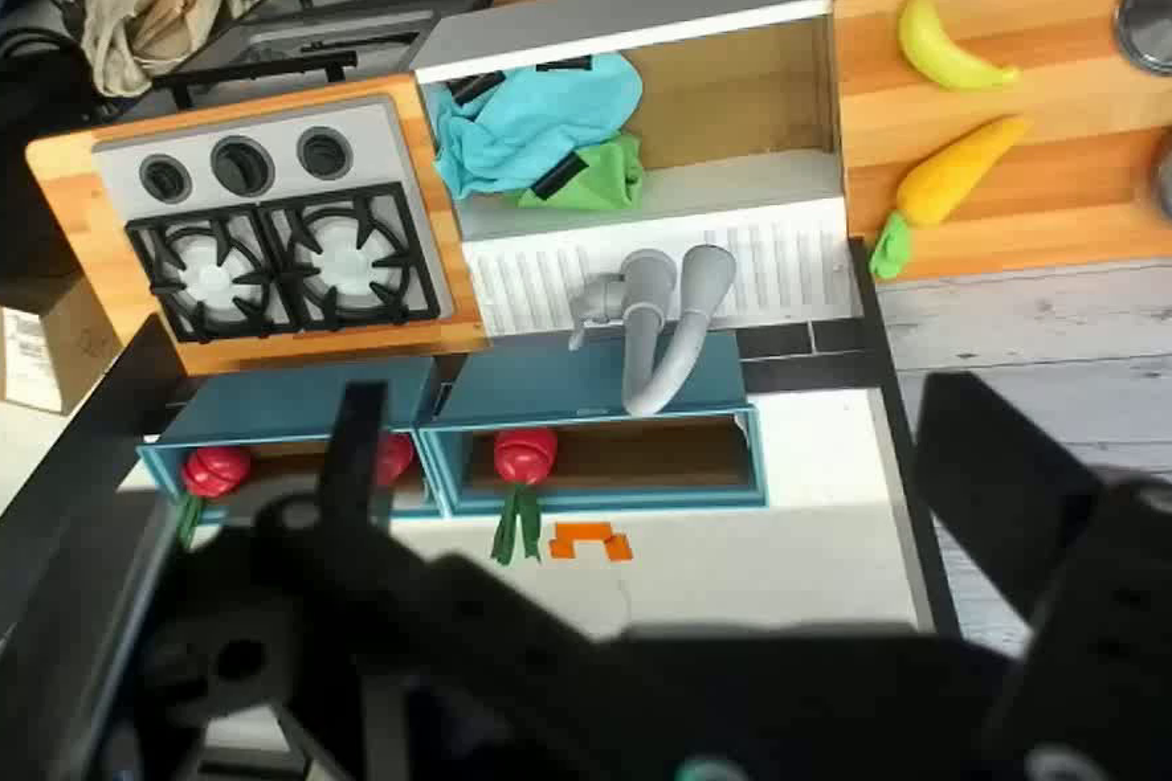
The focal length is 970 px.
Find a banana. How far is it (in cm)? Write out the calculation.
Position in the image: (950, 64)
Edges: (899, 15), (990, 88)
Span in pixels = √((990 - 899)² + (88 - 15)²) = 117 px
Real span ≈ 8.2 cm
Distance = focal length · real span / span in pixels = 970 · 8.2 / 117 = 68.0 cm
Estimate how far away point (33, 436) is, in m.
1.612
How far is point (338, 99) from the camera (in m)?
0.849
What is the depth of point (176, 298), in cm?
99.4
